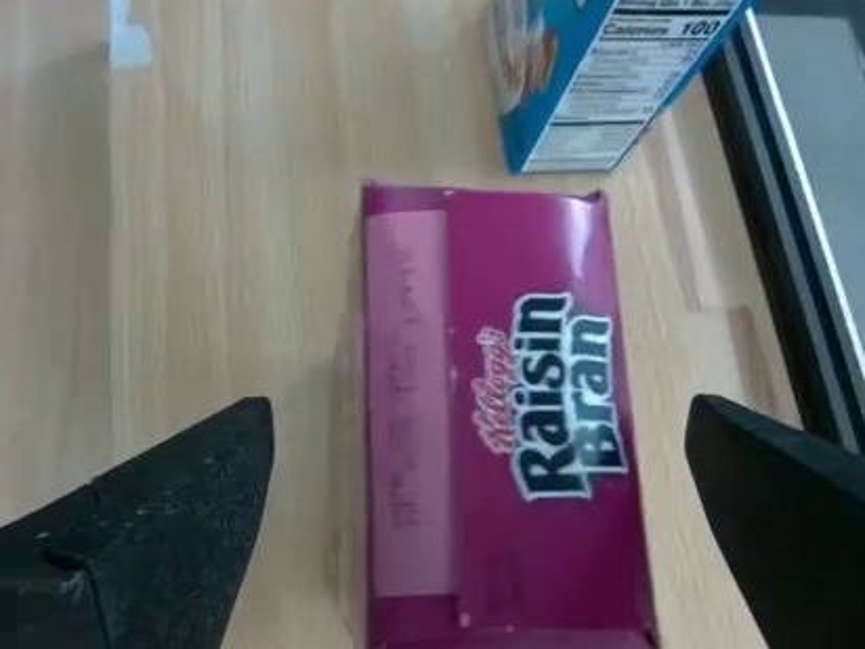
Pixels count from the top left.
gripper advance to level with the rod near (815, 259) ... 19.5 centimeters.
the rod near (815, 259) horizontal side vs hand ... Right.
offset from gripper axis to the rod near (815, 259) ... Right: 15.8 centimeters; down: 2.6 centimeters.
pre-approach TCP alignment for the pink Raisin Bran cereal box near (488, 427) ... Left: 0.3 centimeters; up: 0.8 centimeters.
